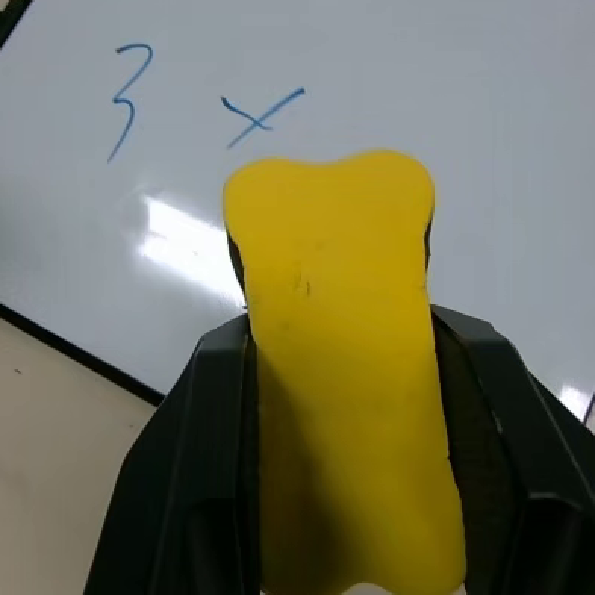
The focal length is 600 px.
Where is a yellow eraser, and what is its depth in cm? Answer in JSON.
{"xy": [335, 250], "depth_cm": 9.2}
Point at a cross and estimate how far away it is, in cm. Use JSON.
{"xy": [262, 112], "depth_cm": 23.0}
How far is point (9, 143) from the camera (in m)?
0.253
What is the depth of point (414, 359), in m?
0.085
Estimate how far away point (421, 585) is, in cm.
7.7
